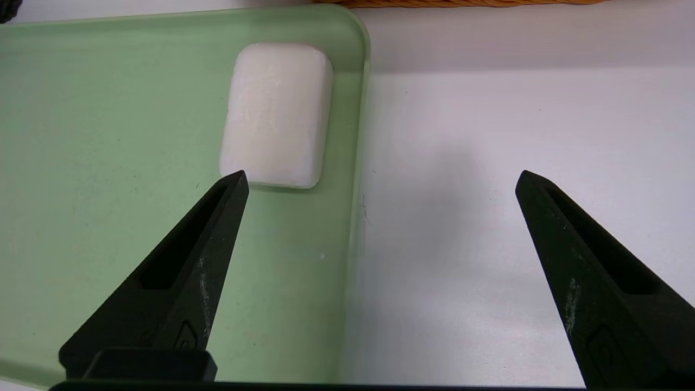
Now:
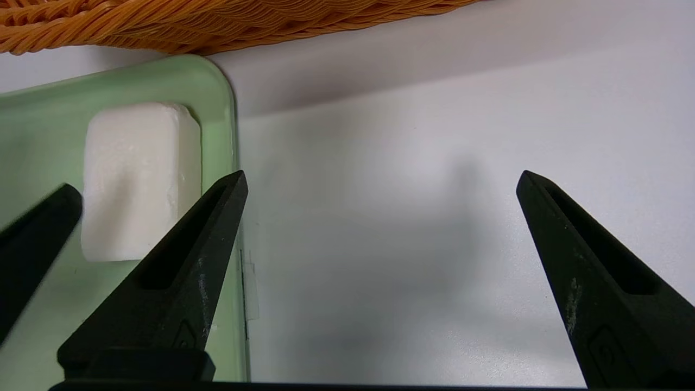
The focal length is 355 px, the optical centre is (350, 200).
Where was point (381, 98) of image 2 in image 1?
[512, 77]
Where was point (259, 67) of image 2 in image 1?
[395, 28]
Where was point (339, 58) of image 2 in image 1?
[475, 32]
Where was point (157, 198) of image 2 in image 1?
[298, 132]
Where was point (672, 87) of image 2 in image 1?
out of view
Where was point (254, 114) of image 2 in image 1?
[387, 72]
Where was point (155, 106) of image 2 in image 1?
[307, 48]
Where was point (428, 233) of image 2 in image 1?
hidden
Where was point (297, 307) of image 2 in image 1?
[401, 255]
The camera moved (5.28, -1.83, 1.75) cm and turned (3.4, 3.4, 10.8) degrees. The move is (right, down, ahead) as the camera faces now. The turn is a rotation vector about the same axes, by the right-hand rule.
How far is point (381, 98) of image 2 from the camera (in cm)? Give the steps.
Same point in image 1: (512, 77)
Lens distortion: small
Corrected for the turn = (512, 77) rotated by (-3.4, -3.4, -10.8) degrees = (462, 78)
Disparity in x = 462 - 381 = 81 px
Pixels from centre = 462 - 350 = 112 px
Depth = (focal length * move right - pixels from centre * move ahead) / disparity = (355 * 5.28 - 112 * 1.75) / 81 = (1874.4 - 196) / 81 = 1678.4 / 81 = 20.7 cm
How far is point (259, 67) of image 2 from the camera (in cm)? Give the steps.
Same point in image 1: (395, 28)
Lens distortion: small
Corrected for the turn = (395, 28) rotated by (-3.4, -3.4, -10.8) degrees = (343, 50)
Disparity in x = 343 - 259 = 84 px
Pixels from centre = 343 - 350 = -7 px
Depth = (focal length * move right - pixels from centre * move ahead) / disparity = (355 * 5.28 - (-7) * 1.75) / 84 = (1874.4 - (-12.25)) / 84 = 1886.65 / 84 = 22.5 cm
